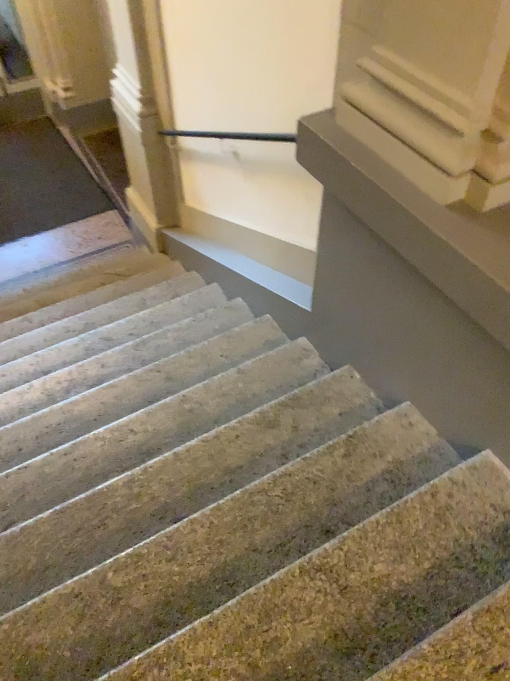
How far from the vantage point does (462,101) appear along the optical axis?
4.59 ft

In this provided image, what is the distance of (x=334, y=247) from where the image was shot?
6.93 ft

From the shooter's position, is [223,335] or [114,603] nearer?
[114,603]

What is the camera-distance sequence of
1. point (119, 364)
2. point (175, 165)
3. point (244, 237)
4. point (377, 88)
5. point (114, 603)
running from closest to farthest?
point (114, 603) → point (377, 88) → point (119, 364) → point (244, 237) → point (175, 165)

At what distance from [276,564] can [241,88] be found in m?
2.07

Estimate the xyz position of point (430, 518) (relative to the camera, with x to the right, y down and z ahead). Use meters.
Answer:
(0.50, 0.52, 1.59)

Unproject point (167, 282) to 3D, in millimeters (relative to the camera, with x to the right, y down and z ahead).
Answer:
(-605, -359, 3934)

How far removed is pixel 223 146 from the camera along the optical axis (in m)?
3.12

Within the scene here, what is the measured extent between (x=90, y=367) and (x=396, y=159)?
196 cm

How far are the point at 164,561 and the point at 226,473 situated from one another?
426mm

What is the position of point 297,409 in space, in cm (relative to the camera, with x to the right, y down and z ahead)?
(17, 30, 220)

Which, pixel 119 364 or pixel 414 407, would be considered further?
pixel 119 364

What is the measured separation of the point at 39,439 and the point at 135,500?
730 mm

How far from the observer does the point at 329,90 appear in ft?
6.72

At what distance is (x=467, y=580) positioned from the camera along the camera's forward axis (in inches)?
58.4

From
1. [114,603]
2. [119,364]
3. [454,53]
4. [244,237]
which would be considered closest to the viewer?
[454,53]

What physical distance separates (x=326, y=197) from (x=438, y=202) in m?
0.56

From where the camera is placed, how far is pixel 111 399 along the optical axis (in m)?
2.62

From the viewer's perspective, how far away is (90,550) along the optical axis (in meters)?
1.82

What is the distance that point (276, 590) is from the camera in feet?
4.79

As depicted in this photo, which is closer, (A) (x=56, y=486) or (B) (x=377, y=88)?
(B) (x=377, y=88)

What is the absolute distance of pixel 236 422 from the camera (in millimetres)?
2203

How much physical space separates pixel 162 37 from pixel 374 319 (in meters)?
2.38
